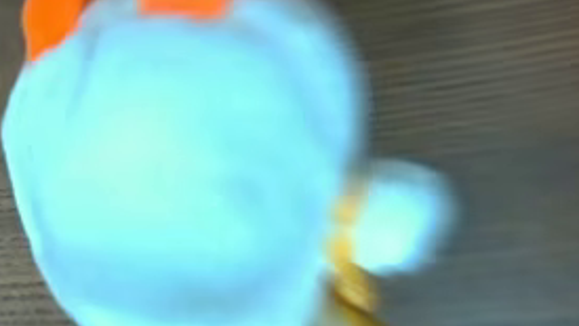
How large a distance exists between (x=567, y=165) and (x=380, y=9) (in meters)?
0.069

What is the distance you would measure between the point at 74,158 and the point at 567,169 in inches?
5.65

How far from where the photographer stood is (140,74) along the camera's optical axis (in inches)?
4.64

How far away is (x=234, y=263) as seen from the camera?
0.410ft

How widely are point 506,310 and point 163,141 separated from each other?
13.2 cm

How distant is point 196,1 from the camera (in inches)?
4.77

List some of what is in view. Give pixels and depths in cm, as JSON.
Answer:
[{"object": "white plush duck", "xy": [188, 215], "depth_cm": 12.1}]

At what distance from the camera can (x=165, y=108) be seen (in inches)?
4.65

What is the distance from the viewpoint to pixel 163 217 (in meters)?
0.120

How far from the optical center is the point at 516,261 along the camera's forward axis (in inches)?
8.18

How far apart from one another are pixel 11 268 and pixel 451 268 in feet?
0.406

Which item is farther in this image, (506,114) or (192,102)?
(506,114)

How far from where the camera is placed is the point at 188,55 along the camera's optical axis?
0.119m

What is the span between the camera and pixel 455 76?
195 mm

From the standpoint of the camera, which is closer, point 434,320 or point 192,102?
point 192,102

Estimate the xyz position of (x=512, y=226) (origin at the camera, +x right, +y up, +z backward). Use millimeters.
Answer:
(61, -18, -206)

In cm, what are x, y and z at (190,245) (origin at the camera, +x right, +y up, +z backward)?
(-1.8, -1.5, -12.2)
